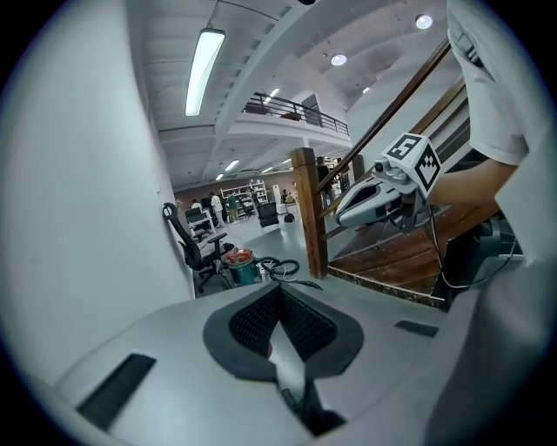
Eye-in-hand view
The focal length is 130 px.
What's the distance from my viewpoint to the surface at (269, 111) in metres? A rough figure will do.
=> 3.3 m.
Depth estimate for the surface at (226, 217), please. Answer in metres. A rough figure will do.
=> 6.0 m.
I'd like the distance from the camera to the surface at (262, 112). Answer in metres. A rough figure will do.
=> 3.2 m.
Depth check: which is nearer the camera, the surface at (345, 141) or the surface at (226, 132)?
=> The surface at (226, 132).
